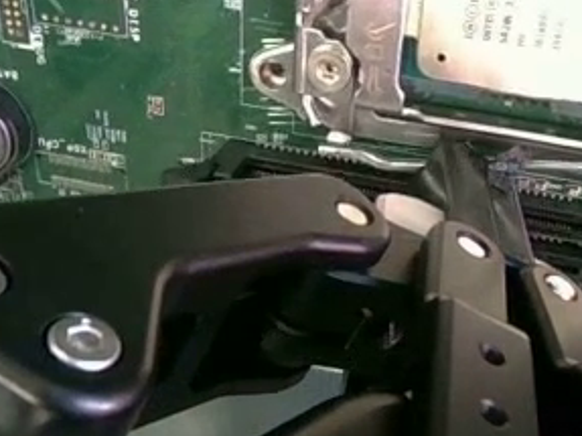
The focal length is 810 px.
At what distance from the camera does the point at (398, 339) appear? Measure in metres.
About 0.107 m.
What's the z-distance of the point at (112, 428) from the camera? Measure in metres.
About 0.072 m.
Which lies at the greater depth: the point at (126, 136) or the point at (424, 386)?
The point at (126, 136).
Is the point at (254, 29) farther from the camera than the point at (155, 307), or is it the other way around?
The point at (254, 29).
